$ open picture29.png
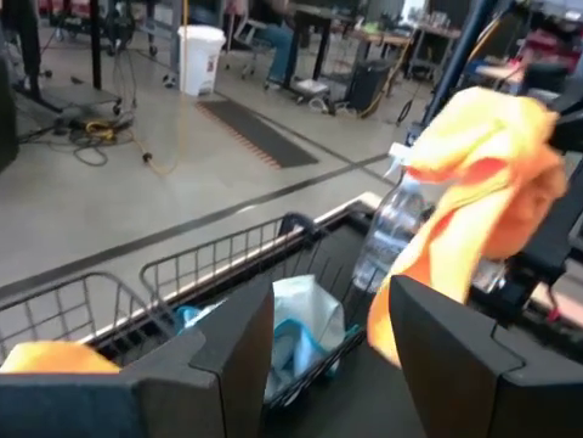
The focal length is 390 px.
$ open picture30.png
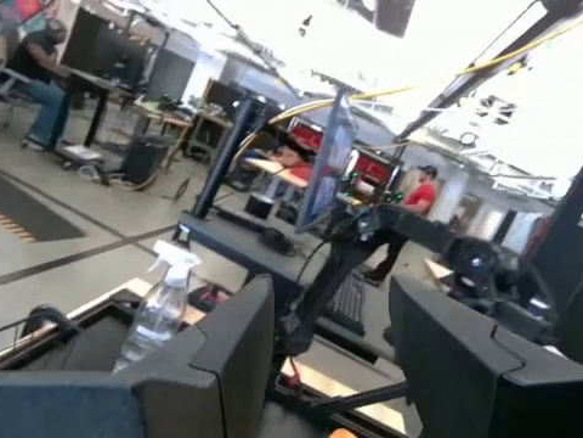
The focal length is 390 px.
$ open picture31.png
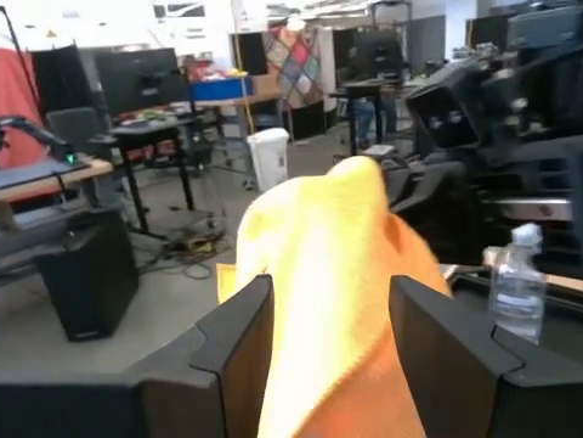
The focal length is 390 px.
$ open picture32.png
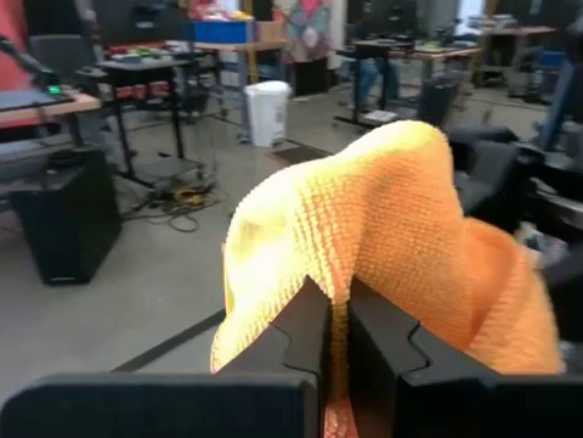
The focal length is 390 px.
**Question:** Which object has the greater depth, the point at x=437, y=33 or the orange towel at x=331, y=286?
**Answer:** point at x=437, y=33

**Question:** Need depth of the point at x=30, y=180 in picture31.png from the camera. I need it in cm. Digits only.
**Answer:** 237.0

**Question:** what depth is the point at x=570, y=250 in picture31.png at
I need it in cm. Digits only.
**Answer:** 17.8

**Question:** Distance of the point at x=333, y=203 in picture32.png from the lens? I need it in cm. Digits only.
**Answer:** 9.7

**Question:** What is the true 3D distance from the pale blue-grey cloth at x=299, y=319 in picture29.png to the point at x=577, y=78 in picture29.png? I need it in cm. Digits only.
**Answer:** 37.5

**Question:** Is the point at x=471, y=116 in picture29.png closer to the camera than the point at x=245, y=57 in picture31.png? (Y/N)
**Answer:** Y

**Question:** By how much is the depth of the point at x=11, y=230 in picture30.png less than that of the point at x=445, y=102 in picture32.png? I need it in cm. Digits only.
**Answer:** 166.1

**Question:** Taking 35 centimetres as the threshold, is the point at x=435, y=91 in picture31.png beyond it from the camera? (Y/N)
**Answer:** N

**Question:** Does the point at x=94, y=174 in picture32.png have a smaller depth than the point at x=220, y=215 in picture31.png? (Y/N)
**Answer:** Y

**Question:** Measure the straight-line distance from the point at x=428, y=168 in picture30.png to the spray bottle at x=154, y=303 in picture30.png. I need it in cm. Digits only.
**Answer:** 507.2

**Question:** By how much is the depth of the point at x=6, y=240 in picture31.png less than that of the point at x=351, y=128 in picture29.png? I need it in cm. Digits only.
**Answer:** 192.7

